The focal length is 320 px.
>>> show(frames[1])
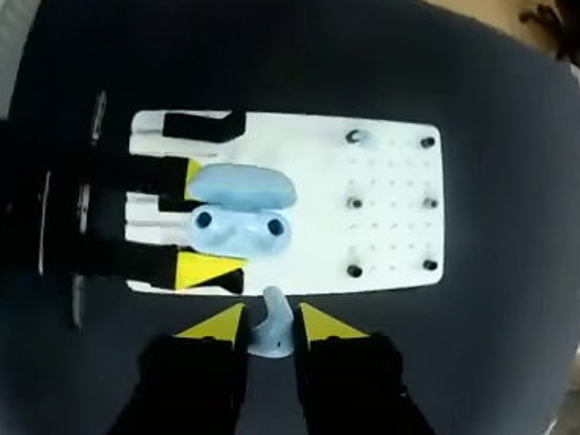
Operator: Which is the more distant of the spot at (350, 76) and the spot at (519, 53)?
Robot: The spot at (519, 53).
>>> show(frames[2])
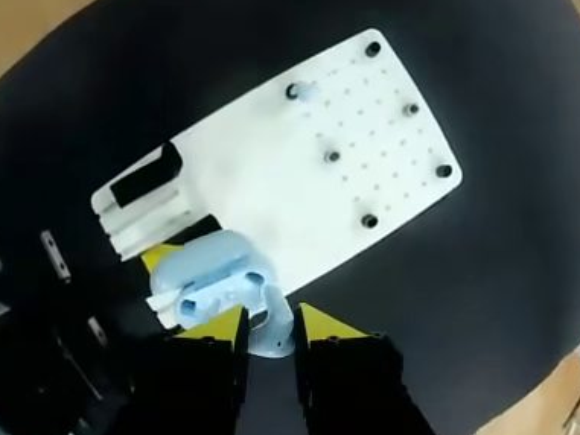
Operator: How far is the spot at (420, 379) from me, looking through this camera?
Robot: 292 millimetres.
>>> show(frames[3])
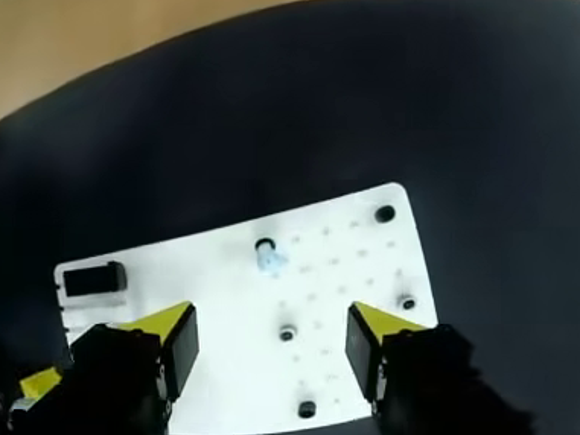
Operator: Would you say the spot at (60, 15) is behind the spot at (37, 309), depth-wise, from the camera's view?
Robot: yes
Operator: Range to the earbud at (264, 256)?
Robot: 210 millimetres from the camera.
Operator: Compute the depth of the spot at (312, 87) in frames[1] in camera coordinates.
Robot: 285 millimetres from the camera.
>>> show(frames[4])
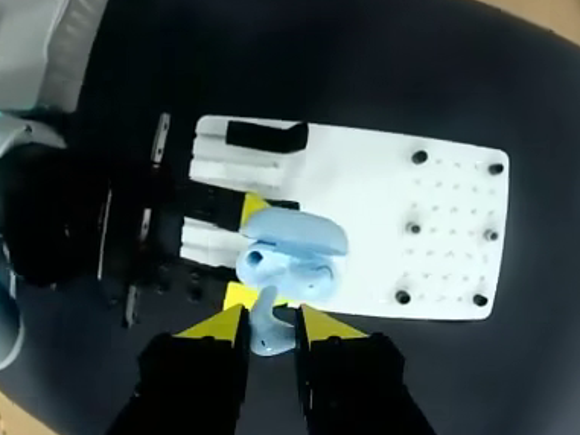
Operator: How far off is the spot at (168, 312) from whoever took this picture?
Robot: That's 287 millimetres.
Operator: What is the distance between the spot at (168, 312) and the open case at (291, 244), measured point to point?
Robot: approx 201 millimetres
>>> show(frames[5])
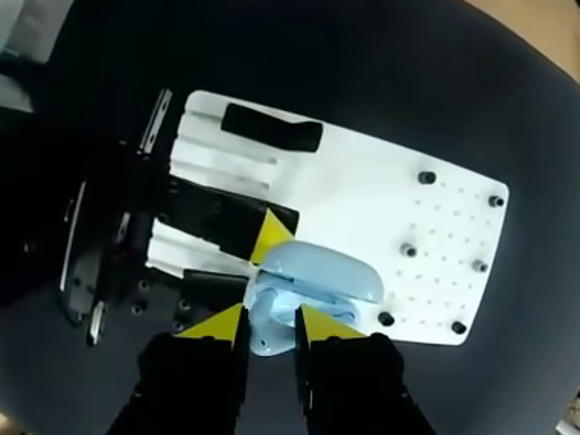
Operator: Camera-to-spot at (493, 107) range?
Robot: It's about 255 millimetres away.
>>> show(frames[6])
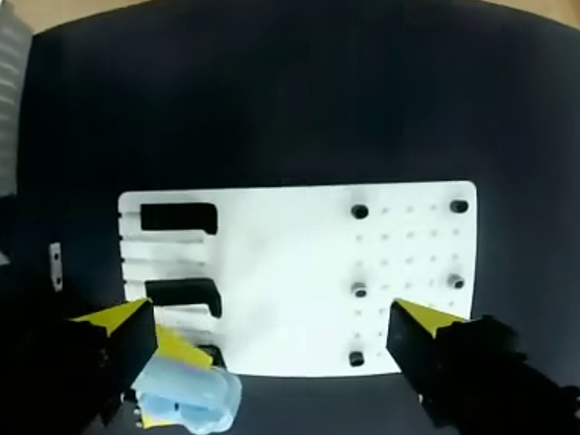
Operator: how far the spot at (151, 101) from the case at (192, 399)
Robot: I'd say 236 millimetres.
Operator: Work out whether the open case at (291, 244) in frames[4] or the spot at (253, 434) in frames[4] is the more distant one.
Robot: Looks like the spot at (253, 434) in frames[4].
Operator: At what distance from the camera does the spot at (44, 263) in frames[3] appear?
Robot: That's 242 millimetres.
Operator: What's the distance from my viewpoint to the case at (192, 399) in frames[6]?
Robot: Estimated at 115 millimetres.
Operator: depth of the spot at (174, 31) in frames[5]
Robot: That's 227 millimetres.
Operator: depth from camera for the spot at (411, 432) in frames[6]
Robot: Close to 255 millimetres.
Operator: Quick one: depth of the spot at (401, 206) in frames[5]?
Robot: I'd say 249 millimetres.
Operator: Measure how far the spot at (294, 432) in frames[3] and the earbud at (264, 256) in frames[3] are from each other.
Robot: The distance is about 140 millimetres.
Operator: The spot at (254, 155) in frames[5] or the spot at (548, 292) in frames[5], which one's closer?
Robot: It looks like the spot at (254, 155) in frames[5] is nearer.
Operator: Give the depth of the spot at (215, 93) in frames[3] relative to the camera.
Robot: 240 millimetres from the camera.
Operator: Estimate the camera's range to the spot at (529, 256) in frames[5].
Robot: It's roughly 273 millimetres from the lens.
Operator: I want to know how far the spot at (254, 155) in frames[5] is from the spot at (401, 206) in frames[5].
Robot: Just about 122 millimetres.
